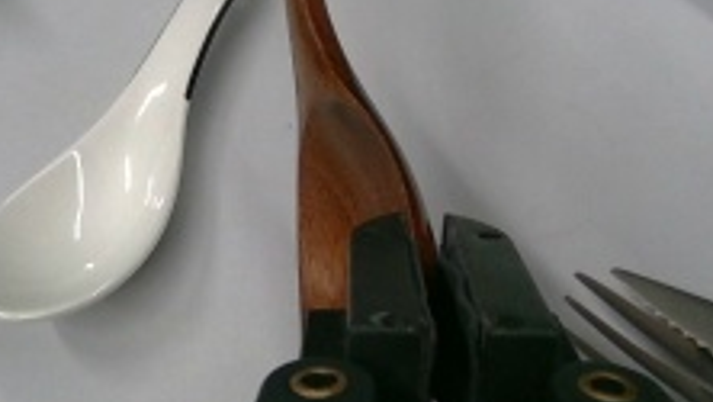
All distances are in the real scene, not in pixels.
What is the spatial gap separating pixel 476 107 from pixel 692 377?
7.8 centimetres

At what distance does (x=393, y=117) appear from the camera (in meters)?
0.18

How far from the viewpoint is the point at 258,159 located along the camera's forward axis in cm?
17.6

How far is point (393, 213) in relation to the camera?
10.8cm

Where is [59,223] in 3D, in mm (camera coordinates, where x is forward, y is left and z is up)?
(163, 70, -5)

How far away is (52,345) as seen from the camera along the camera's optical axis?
0.525ft

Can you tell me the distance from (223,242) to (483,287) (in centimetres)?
9.6

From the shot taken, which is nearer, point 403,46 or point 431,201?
point 431,201

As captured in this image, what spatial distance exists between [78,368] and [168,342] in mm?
21

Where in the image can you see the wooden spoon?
[322,136]

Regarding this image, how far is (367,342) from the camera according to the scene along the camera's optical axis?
74 mm

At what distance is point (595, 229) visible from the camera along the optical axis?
152mm

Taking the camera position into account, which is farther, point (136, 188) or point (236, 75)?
point (236, 75)

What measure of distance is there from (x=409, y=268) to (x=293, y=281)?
7.5 cm

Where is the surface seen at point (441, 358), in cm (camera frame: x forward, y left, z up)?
(8.7, -1.1, -2.0)

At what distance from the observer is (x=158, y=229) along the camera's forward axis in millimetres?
155

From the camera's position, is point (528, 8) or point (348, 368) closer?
point (348, 368)

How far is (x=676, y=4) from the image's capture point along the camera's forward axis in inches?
7.00
